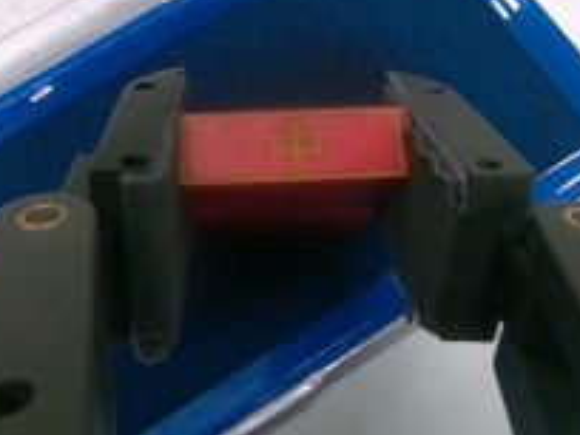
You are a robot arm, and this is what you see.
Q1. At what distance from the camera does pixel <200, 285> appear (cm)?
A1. 12.2 centimetres from the camera.

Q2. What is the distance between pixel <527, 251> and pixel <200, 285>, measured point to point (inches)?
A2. 2.5 inches

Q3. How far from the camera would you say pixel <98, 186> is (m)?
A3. Pixel <98, 186> sits about 0.078 metres away.

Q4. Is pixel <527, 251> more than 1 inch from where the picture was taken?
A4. yep

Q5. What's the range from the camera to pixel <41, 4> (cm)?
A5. Roughly 14.8 centimetres.

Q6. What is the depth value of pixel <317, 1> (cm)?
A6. Depth: 13.5 centimetres.

